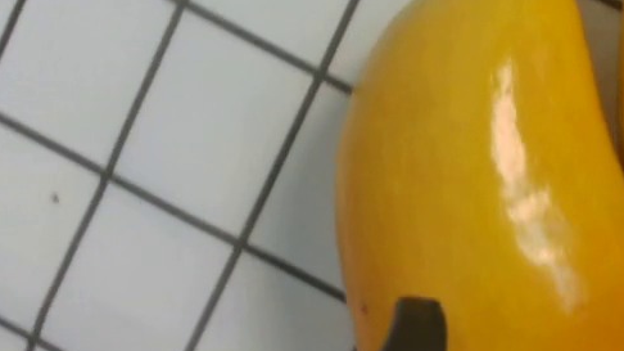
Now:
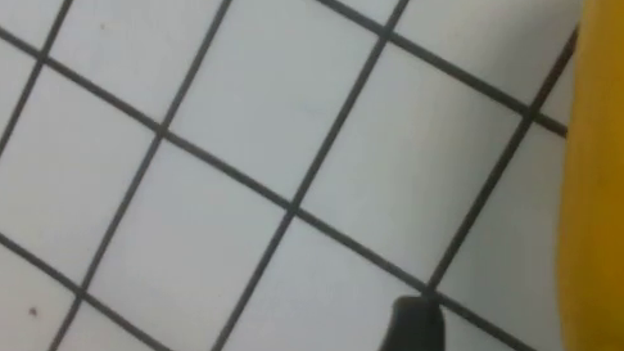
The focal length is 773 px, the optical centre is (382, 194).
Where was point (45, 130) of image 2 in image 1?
[55, 6]
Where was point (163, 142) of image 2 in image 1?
[183, 12]
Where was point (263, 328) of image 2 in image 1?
[292, 191]
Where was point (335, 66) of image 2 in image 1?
out of view
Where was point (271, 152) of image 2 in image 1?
[295, 18]
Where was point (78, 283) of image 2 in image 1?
[96, 160]
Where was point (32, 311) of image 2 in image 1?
[46, 193]
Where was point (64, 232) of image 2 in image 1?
[79, 109]
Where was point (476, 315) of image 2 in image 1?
hidden
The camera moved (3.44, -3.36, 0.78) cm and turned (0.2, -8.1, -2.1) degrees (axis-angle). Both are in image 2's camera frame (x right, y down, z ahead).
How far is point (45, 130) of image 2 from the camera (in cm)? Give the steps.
In image 1: (55, 6)
Lens distortion: small
Corrected for the turn = (55, 6) rotated by (-0.2, 8.1, 2.1) degrees = (184, 8)
Shift in x = 184 − 45 = 139 px
Pixels from centre = 184 − 382 = -198 px
Depth = (focal length × move right − pixels from centre × move ahead) / shift = (773 × 3.44 − (-198) × 0.78) / 139 = (2659.12 − (-154.44)) / 139 = 2813.56 / 139 = 20.2 cm
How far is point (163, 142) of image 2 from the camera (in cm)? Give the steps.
In image 1: (183, 12)
Lens distortion: small
Corrected for the turn = (183, 12) rotated by (-0.2, 8.1, 2.1) degrees = (303, 14)
Shift in x = 303 − 163 = 140 px
Pixels from centre = 303 − 382 = -79 px
Depth = (focal length × move right − pixels from centre × move ahead) / shift = (773 × 3.44 − (-79) × 0.78) / 140 = (2659.12 − (-61.62)) / 140 = 2720.74 / 140 = 19.4 cm
